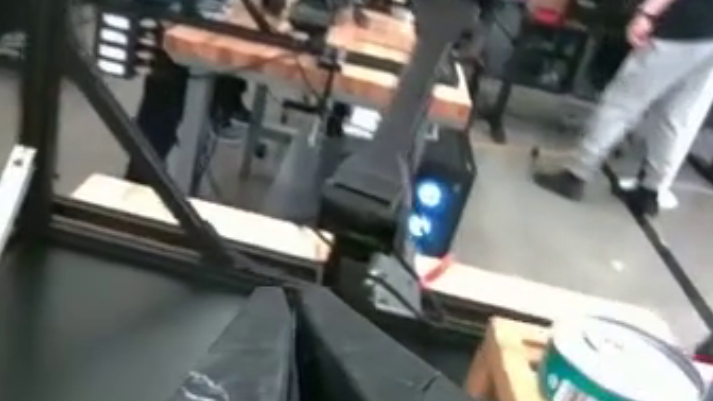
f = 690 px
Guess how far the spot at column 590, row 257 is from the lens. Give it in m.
3.17

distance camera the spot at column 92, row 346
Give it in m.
0.61

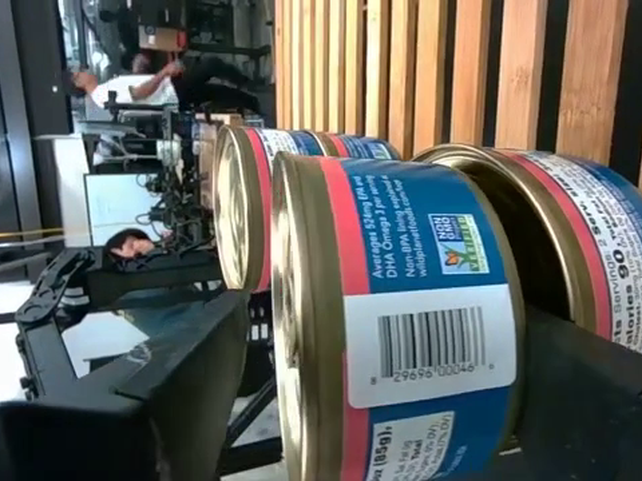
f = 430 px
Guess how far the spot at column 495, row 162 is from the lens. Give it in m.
0.11

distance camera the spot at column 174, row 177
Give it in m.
2.26

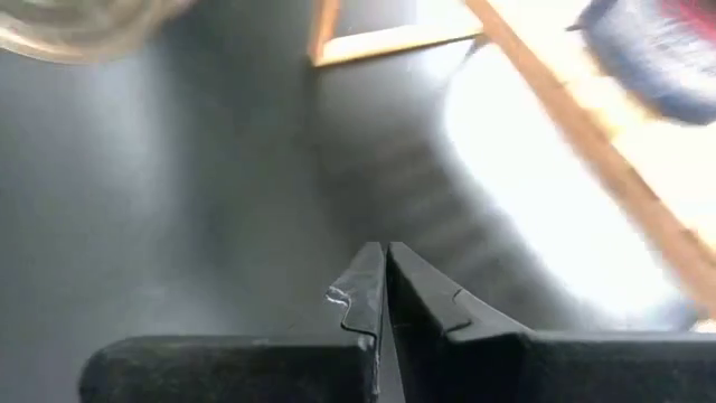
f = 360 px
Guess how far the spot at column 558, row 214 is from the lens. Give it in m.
0.34

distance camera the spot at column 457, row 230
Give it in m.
0.30

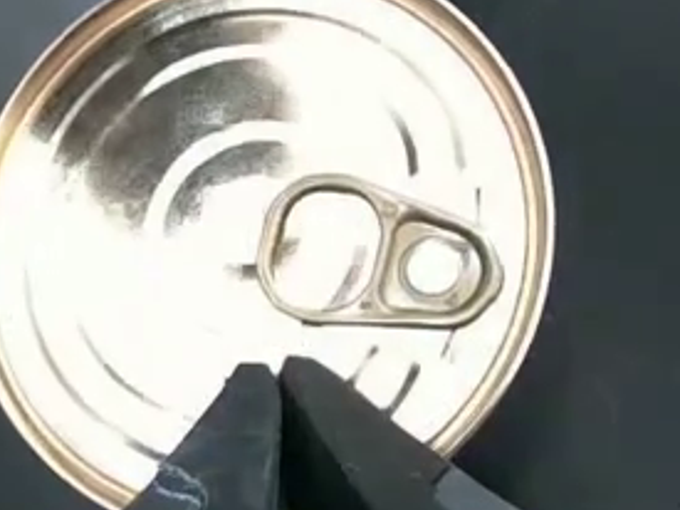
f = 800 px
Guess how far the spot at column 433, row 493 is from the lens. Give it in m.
0.07

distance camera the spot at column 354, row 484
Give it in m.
0.07

